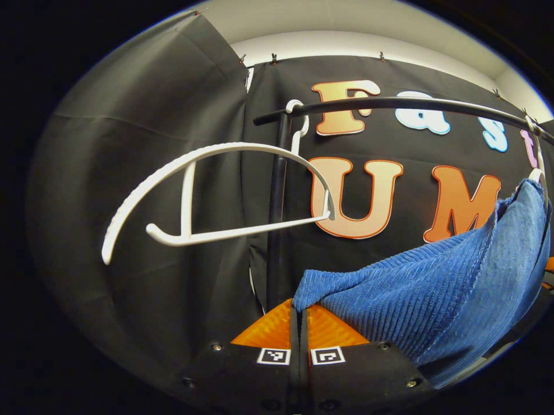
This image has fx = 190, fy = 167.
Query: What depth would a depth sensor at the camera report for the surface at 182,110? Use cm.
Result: 41.9
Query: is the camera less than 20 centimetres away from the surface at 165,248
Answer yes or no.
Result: no
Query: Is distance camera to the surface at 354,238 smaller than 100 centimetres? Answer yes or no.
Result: yes
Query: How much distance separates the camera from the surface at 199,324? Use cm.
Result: 44.1
